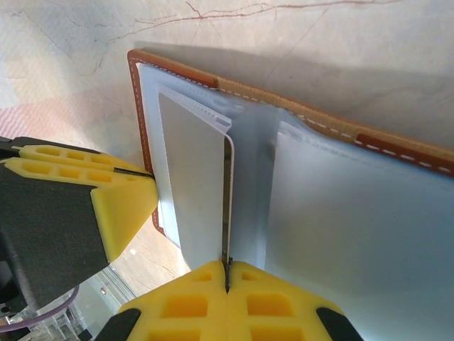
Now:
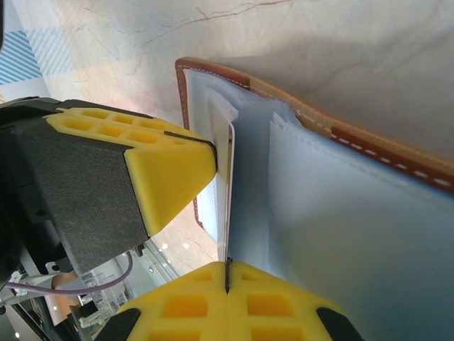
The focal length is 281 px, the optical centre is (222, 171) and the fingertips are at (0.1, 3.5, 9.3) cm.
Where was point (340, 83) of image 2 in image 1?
[383, 107]
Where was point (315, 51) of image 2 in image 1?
[352, 67]
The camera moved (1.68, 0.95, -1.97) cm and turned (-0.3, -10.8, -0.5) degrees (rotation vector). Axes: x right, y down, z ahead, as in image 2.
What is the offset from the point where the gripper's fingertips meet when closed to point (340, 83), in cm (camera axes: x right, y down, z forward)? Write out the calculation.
Same point in image 1: (383, 107)
Lens distortion: small
With the camera's turn undone = (383, 107) rotated by (0.3, 10.8, 0.5) degrees = (464, 98)
Disparity in x = 464 - 340 = 124 px
Pixels from centre = 464 - 222 = 242 px
Depth = (focal length * move right - pixels from centre * move ahead) / disparity = (281 * 1.68 - 242 * (-1.97)) / 124 = (472.08 - (-476.74)) / 124 = 948.82 / 124 = 7.7 cm
Right of the camera = (x - centre x) * depth / focal length = (340 - 222) * 7.7 / 281 = 3.2 cm
Down from the camera = (y - centre y) * depth / focal length = (83 - 171) * 7.7 / 281 = -2.4 cm
Offset = (right, down, depth) - fingertips = (3.2, -2.4, 7.7) - (0.1, 3.5, 9.3) = (3.1, -5.9, -1.6) cm
Between the fingers? no
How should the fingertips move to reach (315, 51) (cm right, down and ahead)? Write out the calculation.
Same point in image 1: (352, 67)
Lens distortion: small
With the camera's turn undone = (352, 67) rotated by (0.3, 10.8, 0.5) degrees = (425, 55)
Disparity in x = 425 - 315 = 110 px
Pixels from centre = 425 - 222 = 203 px
Depth = (focal length * move right - pixels from centre * move ahead) / disparity = (281 * 1.68 - 203 * (-1.97)) / 110 = (472.08 - (-399.91)) / 110 = 871.99 / 110 = 7.9 cm
Right of the camera = (x - centre x) * depth / focal length = (315 - 222) * 7.9 / 281 = 2.6 cm
Down from the camera = (y - centre y) * depth / focal length = (51 - 171) * 7.9 / 281 = -3.4 cm
Offset = (right, down, depth) - fingertips = (2.6, -3.4, 7.9) - (0.1, 3.5, 9.3) = (2.5, -6.9, -1.4) cm
Between the fingers? no
